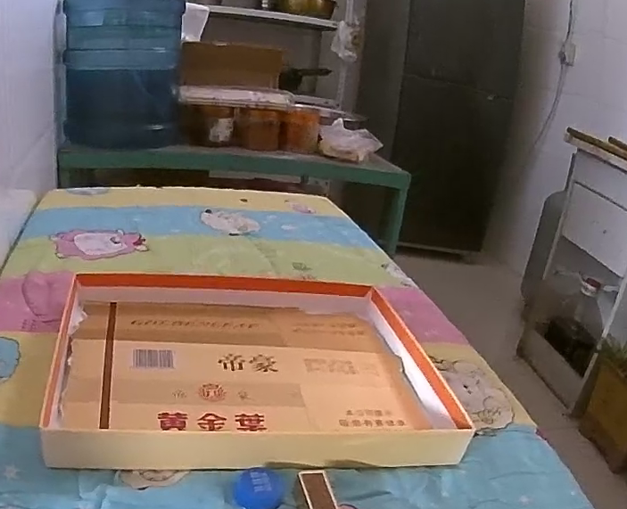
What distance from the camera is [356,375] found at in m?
0.454

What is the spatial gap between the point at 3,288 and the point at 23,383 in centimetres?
17.9

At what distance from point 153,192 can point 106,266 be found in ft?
1.046

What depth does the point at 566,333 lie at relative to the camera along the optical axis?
1625mm

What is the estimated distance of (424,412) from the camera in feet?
1.417

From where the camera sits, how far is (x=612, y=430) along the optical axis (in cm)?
129.6

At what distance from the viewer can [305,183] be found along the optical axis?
208.3 cm

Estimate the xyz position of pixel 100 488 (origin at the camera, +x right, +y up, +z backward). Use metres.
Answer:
(-0.122, -0.136, -0.280)

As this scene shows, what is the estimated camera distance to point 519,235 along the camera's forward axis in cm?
245.9

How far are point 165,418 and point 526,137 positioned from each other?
7.986 ft

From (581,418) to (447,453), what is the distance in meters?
1.305

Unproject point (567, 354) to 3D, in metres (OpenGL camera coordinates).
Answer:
(0.819, -0.255, -1.591)

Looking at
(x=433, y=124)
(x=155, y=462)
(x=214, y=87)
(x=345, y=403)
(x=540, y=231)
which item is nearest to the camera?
(x=155, y=462)

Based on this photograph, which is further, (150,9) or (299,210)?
(150,9)

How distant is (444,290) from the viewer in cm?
215.1

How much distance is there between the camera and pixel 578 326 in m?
1.607

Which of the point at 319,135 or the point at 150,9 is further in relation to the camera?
the point at 319,135

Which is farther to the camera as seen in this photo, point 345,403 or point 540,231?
point 540,231

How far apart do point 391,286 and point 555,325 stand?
123.0 centimetres

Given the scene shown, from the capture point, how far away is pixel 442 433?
0.363 meters

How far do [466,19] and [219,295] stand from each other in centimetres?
205.7

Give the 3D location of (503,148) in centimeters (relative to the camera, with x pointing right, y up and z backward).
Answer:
(89.3, 51.8, -241.7)

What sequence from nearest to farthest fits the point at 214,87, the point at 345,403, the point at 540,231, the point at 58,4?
the point at 345,403 → the point at 58,4 → the point at 214,87 → the point at 540,231
